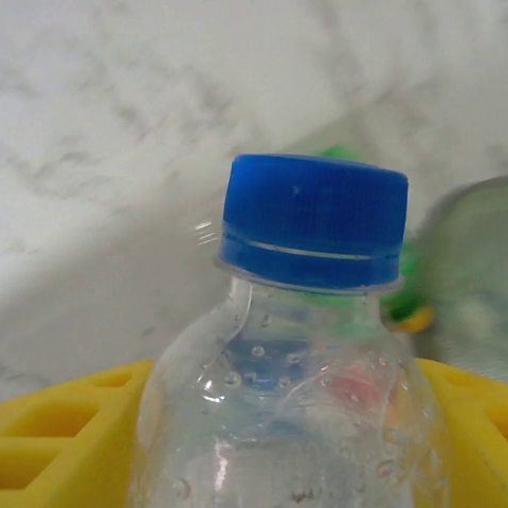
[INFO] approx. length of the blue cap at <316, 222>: 4 centimetres
